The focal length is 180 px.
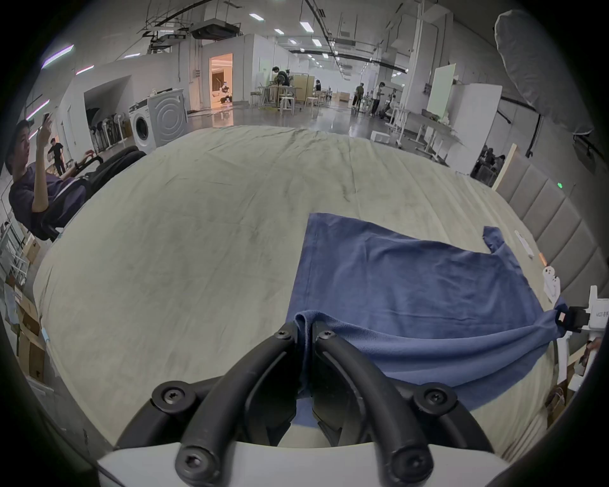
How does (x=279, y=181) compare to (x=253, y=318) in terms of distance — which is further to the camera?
(x=279, y=181)

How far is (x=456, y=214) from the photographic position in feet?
1.278

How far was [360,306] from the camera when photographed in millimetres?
203

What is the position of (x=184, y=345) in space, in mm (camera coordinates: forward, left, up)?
(150, 132, -111)

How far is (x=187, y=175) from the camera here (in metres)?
0.391

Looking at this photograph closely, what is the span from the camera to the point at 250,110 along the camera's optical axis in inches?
161.47

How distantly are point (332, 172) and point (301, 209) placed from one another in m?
0.185

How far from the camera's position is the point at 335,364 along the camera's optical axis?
0.217 ft

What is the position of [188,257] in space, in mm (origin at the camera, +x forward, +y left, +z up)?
(227, 169, -20)

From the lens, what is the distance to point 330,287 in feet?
0.714

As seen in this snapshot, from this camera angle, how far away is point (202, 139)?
63.1 cm

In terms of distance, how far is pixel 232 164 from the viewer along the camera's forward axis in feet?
1.435

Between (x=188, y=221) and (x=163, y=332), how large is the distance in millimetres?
195

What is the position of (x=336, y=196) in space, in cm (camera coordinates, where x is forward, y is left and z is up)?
(35.8, -6.5, 9.8)

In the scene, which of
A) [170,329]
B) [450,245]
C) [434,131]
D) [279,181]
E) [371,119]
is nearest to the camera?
[170,329]

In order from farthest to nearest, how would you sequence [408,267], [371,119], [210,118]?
[371,119] → [210,118] → [408,267]

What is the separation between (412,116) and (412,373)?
11.549 feet

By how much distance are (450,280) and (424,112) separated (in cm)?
386.7

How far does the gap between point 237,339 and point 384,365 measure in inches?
6.06

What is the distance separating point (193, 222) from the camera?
27.6 cm

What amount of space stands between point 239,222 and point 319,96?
7.183m

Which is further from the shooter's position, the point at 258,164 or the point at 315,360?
the point at 258,164

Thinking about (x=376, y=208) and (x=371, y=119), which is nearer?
(x=376, y=208)
